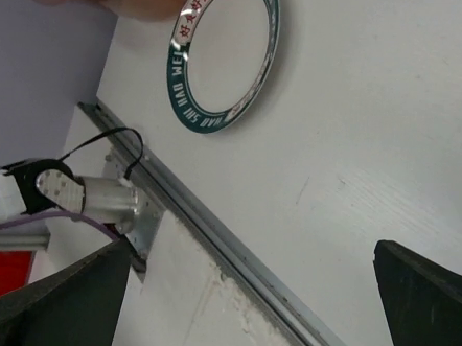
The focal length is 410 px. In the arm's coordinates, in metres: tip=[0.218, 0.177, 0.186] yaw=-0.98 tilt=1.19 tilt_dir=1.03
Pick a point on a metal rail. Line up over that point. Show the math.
Metal rail: at (260, 293)
Spot straight below the gripper: (456, 249)
Gap right in the picture ≈ -0.196 m
Gap up in the picture ≈ -0.042 m
Picture right, in the arm's axes = (cos(yaw), sin(yaw)) = (cos(-0.98), sin(-0.98)) = (0.557, -0.830)
Picture up, in the arm's axes = (-sin(yaw), cos(yaw)) = (0.830, 0.557)
Move = gap right × picture right + gap up × picture up = -0.196 × (0.557, -0.830) + (-0.042) × (0.830, 0.557) = (-0.144, 0.139) m
New position = tip + move = (0.218, 0.177) + (-0.144, 0.139) = (0.074, 0.316) m
Length of the move = √((-0.144)² + 0.139²) = 0.200 m
Already lined up (within 0.02 m)? 0.200 ≥ 0.02, so no
